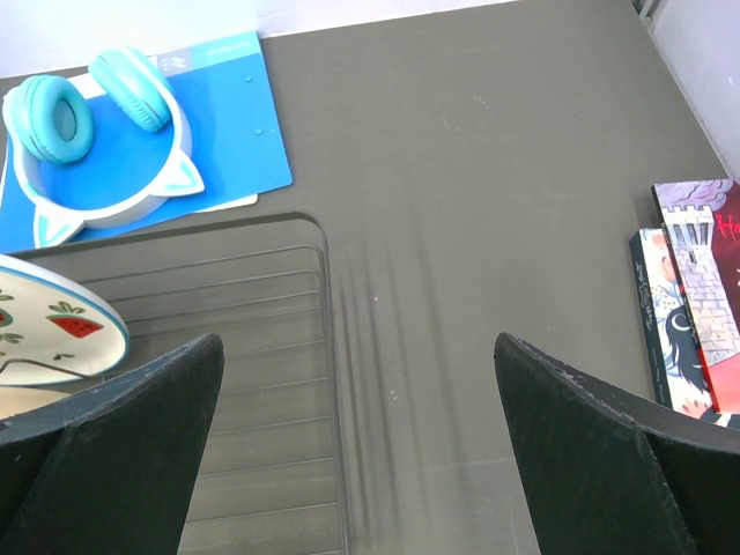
1. depth from camera for the spot at (x=579, y=206)
Use centimeters. Number only.
42.9
2. Please tell me the depth of the spot at (x=700, y=135) as seen from the camera. Use centimeters. Number only.
45.0
3. What's the distance from my viewpoint to the spot at (x=608, y=464), in centimeters? Number only.
8.1
4. What is the distance between the spot at (x=342, y=456) and the spot at (x=700, y=135), measured point to point, in centimeters? Number only.
46.3
